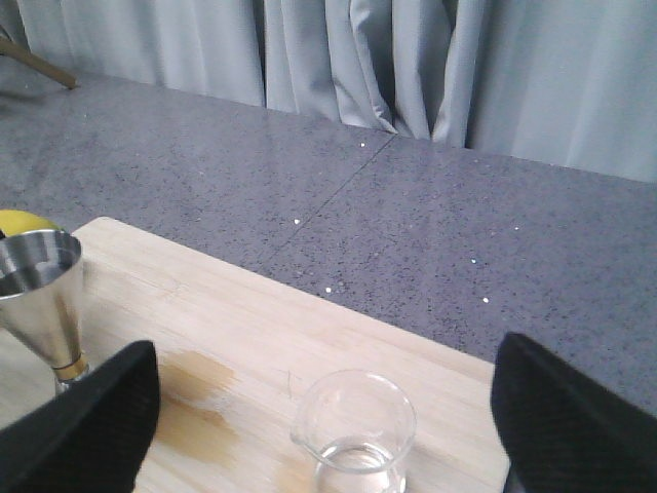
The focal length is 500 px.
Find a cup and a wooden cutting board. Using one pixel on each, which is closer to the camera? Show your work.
Cup: at (39, 261), depth ≈ 22.7 cm
Wooden cutting board: at (244, 341), depth ≈ 32.9 cm
Comparison: 22.7 < 32.9
Answer: cup
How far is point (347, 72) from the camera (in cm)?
62.5
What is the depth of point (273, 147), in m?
0.61
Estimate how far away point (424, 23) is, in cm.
53.9
